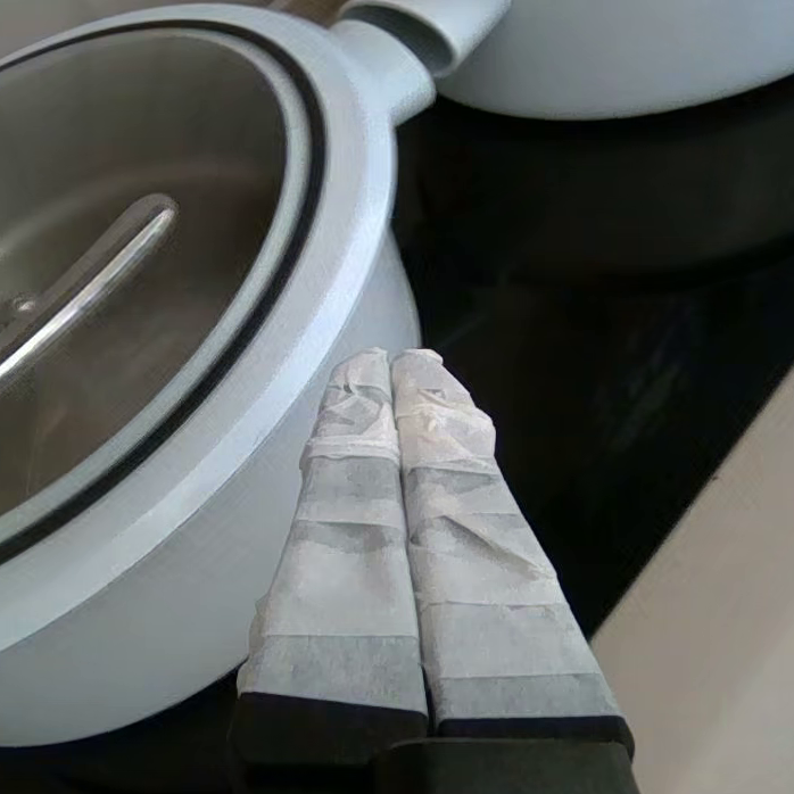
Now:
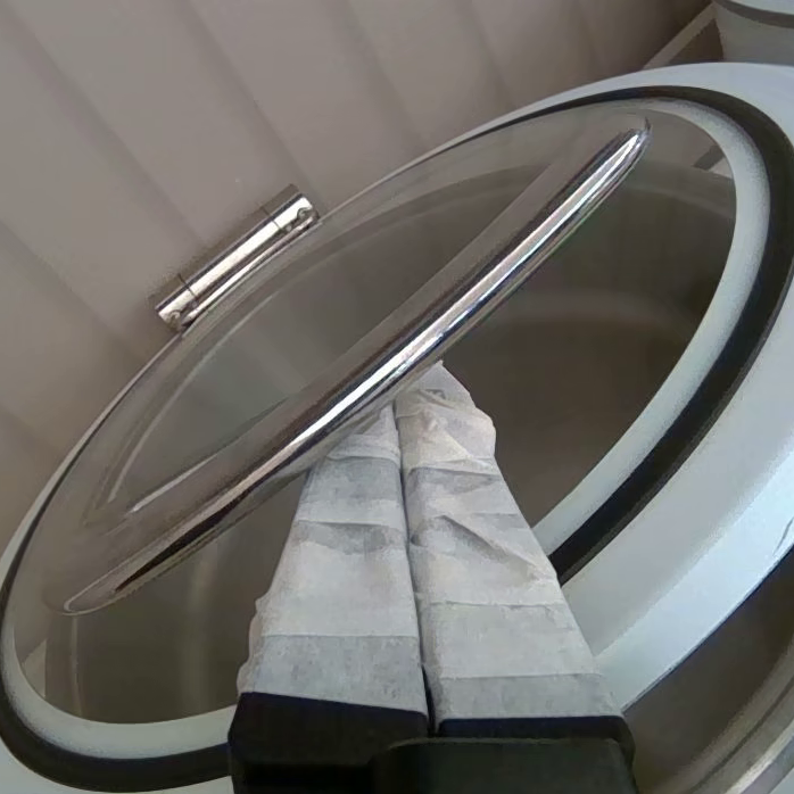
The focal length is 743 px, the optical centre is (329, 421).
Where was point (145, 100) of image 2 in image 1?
out of view
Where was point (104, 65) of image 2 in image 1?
out of view
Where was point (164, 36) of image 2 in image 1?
out of view
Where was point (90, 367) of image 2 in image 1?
out of view
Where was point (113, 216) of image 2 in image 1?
out of view
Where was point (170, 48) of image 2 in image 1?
out of view
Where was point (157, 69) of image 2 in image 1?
out of view
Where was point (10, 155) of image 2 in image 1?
out of view
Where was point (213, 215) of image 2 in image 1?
out of view
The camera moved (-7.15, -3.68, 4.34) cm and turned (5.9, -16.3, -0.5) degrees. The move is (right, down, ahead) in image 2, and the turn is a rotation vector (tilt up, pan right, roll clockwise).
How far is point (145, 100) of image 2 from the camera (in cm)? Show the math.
In image 1: out of view, so can't triangulate
Depth by eye ≈ 41.1 cm
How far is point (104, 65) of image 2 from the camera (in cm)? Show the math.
In image 1: out of view, so can't triangulate
Depth by eye ≈ 39.6 cm
